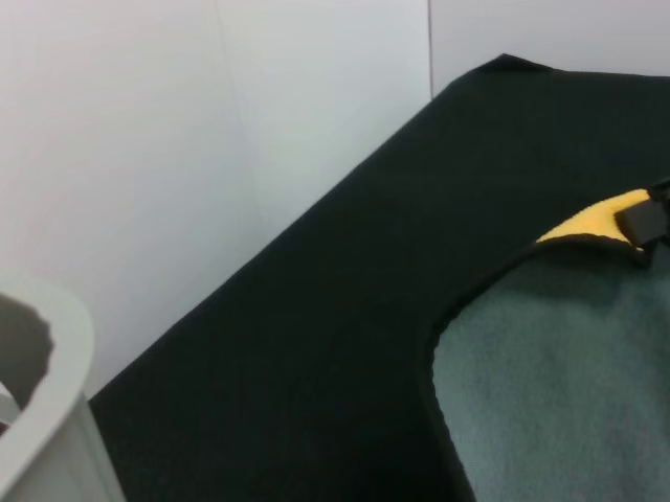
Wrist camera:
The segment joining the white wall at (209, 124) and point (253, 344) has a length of 8.3 inches.
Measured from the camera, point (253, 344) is 17.6 inches away.
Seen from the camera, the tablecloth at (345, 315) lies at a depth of 18.2 inches.
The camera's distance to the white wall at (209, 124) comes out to 21.7 inches.
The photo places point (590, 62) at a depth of 32.5 inches.
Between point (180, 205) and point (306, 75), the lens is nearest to point (180, 205).
